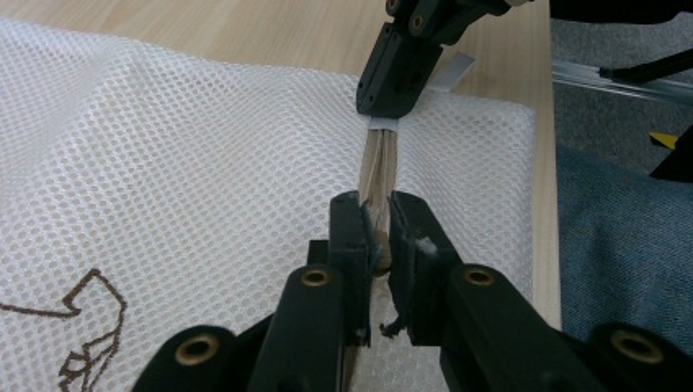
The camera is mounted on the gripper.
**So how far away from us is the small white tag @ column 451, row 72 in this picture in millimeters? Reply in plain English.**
I'd say 185 mm.

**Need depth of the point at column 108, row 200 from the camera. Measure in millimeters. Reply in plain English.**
Depth: 151 mm.

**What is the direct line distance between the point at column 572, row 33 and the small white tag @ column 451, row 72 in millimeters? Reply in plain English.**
1455 mm or so.

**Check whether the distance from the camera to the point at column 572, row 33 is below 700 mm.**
no

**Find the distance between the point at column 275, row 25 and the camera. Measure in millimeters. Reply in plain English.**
It's 214 mm away.

